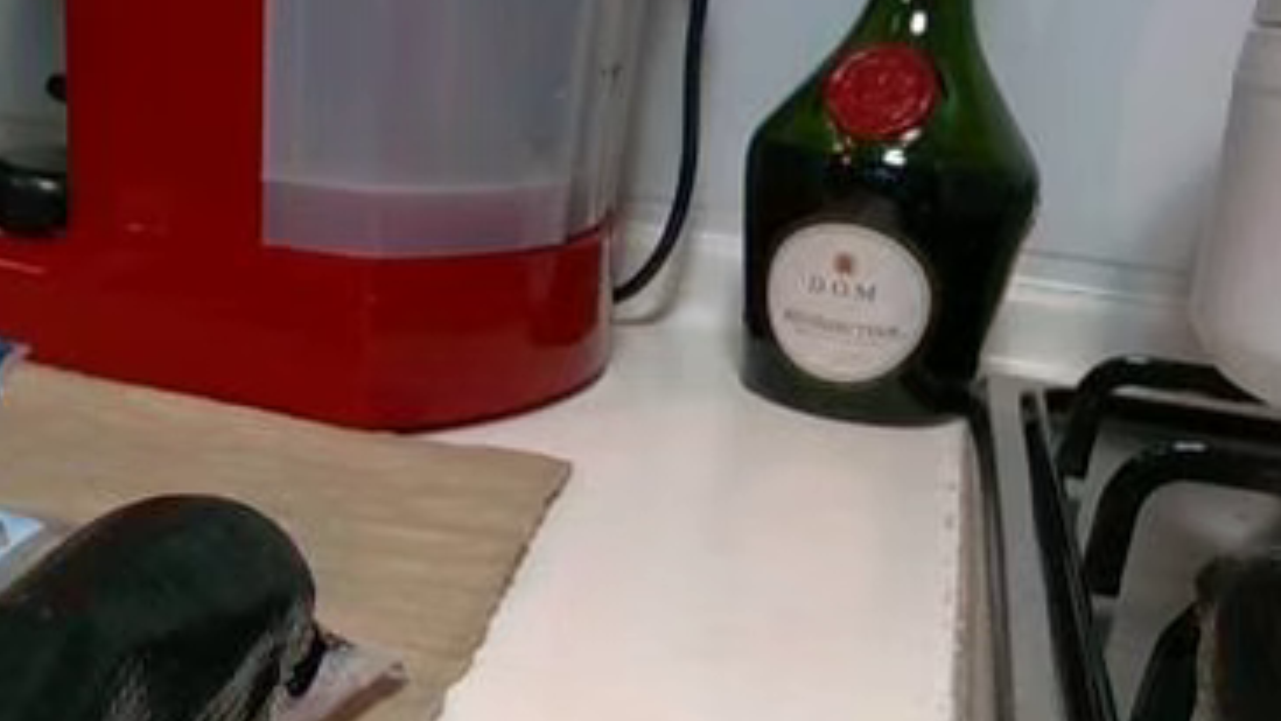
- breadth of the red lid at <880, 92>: 0.036 meters
